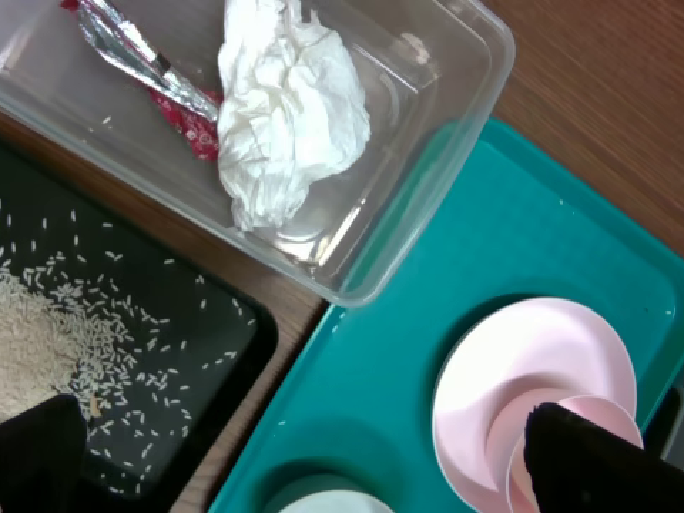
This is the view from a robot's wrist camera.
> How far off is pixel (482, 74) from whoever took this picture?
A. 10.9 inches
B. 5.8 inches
A
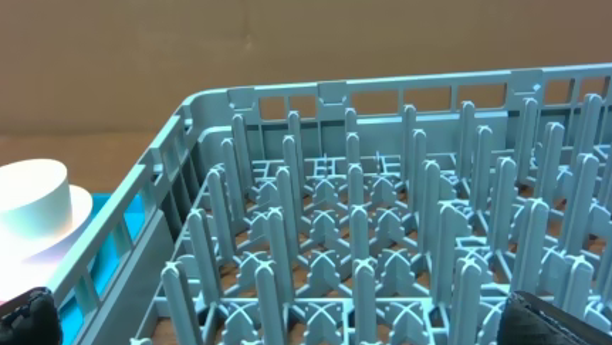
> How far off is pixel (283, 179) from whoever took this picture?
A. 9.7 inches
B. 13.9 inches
B
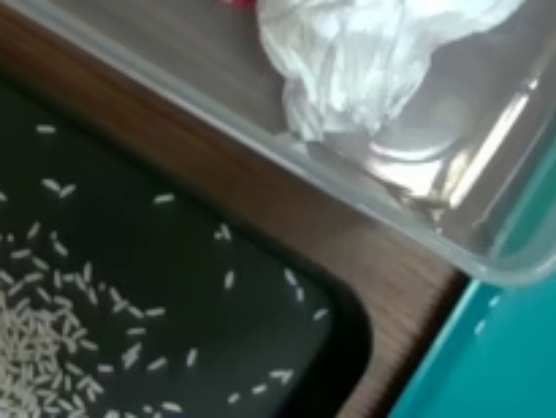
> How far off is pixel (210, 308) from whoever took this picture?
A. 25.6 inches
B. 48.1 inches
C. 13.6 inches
C
